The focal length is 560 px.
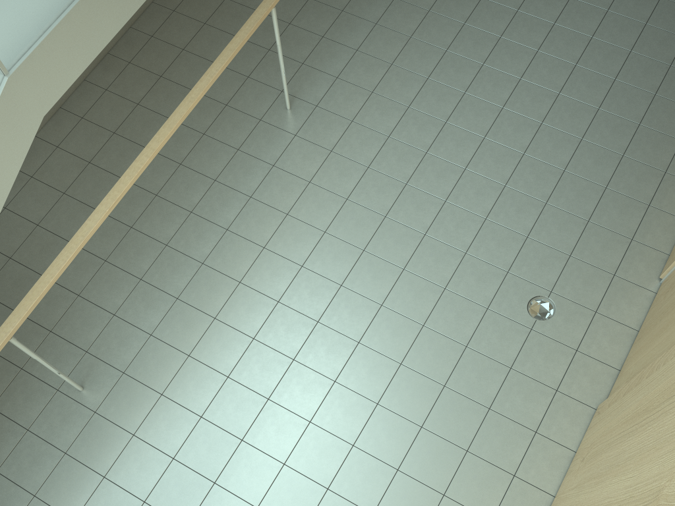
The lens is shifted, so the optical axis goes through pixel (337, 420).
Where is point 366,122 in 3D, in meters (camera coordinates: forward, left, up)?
(4.34, -0.23, 2.31)

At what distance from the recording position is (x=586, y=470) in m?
3.04

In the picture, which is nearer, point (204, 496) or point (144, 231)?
point (204, 496)

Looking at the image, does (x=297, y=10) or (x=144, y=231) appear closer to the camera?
(x=144, y=231)

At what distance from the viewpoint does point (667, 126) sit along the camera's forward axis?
13.8ft

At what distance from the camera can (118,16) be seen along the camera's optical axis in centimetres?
279

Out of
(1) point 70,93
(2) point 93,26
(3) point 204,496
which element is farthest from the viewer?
(1) point 70,93

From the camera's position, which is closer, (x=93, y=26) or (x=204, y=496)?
(x=93, y=26)

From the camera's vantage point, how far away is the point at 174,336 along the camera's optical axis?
3875 millimetres

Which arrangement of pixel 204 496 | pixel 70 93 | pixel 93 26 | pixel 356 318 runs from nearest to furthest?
pixel 93 26
pixel 204 496
pixel 356 318
pixel 70 93

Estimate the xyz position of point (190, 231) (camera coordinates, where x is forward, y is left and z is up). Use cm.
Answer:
(412, 108, 139)

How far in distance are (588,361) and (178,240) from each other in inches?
118

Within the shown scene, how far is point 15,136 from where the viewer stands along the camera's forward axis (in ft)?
8.57

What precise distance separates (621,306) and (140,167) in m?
3.19

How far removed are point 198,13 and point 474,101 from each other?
8.15ft

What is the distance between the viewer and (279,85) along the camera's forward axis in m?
4.49

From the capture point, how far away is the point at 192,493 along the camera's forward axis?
3.54 metres

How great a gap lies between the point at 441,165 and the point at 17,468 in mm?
3666

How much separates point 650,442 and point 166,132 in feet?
10.2

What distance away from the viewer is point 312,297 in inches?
154

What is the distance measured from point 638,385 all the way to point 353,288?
1914 millimetres

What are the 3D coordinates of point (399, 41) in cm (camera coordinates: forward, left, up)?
(457, -50, 310)

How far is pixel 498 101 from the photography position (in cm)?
434
